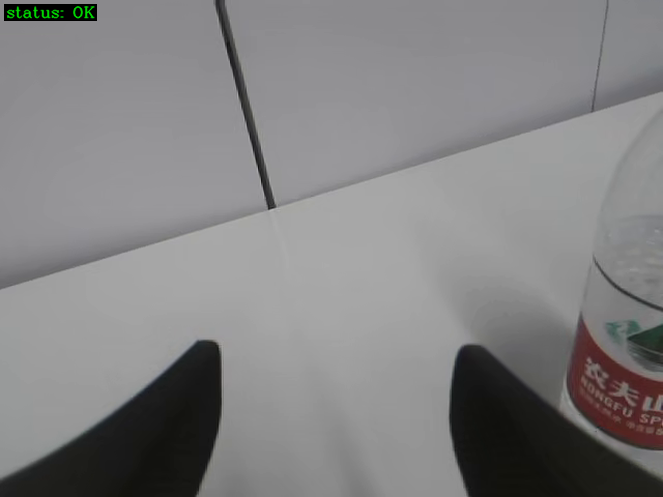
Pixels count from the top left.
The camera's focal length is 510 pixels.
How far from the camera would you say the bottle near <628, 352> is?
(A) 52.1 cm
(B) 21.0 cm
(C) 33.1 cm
(B) 21.0 cm
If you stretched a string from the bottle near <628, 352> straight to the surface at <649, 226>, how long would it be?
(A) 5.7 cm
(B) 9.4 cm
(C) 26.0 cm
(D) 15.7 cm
(A) 5.7 cm
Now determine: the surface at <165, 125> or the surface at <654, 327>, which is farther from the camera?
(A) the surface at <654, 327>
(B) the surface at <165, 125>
(B) the surface at <165, 125>
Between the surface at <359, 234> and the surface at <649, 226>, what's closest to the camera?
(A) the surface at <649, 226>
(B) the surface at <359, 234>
(A) the surface at <649, 226>
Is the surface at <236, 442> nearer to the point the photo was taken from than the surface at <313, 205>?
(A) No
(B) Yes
(B) Yes
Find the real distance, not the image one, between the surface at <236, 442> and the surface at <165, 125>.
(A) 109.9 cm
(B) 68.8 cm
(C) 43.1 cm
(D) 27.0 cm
(D) 27.0 cm
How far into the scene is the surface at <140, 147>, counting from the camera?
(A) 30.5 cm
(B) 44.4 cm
(B) 44.4 cm
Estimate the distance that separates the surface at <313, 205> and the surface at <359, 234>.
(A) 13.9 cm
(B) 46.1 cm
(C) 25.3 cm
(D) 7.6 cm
(D) 7.6 cm
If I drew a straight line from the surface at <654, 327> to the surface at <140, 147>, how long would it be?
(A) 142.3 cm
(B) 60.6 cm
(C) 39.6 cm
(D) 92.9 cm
(C) 39.6 cm
